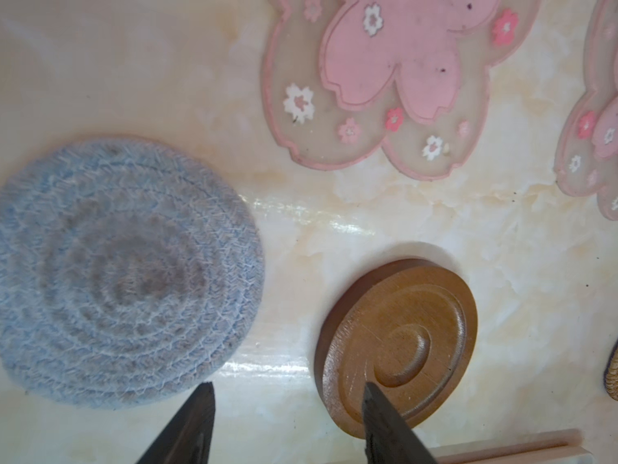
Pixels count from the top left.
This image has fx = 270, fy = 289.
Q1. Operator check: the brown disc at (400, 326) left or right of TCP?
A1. The answer is right.

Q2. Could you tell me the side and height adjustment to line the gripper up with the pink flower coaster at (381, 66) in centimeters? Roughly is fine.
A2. Move 4 cm to the right and 10 cm up to align with the pink flower coaster at (381, 66).

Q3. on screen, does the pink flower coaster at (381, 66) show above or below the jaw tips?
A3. The pink flower coaster at (381, 66) appears above the jaw tips in the photo.

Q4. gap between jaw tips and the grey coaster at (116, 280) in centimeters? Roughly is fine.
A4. I'd put it at 8 cm.

